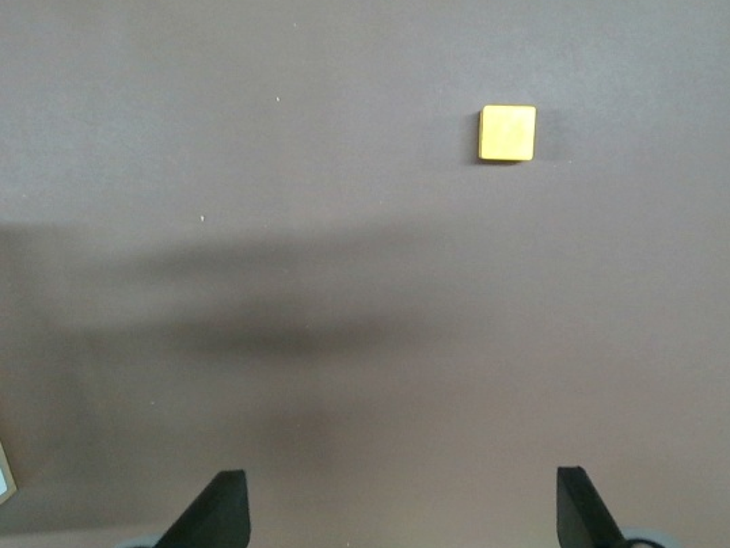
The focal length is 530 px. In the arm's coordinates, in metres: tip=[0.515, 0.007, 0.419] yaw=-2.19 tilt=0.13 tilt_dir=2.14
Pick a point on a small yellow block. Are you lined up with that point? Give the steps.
Small yellow block: at (505, 124)
Spot straight below the gripper: (442, 249)
Offset right in the picture ≈ 0.065 m
Offset up in the picture ≈ 0.129 m
Picture right, in the arm's axes = (cos(yaw), sin(yaw)) = (cos(-2.19), sin(-2.19)) = (-0.580, -0.814)
Picture up, in the arm's axes = (-sin(yaw), cos(yaw)) = (0.814, -0.580)
Move = offset right × picture right + offset up × picture up = 0.065 × (-0.580, -0.814) + 0.129 × (0.814, -0.580) = (0.067, -0.128) m
Target = tip + move = (0.515, 0.007) + (0.067, -0.128) = (0.582, -0.121) m
Length of the move = √(0.067² + (-0.128)²) = 0.144 m
Lined up (within 0.02 m)? 0.144 ≥ 0.02, so no
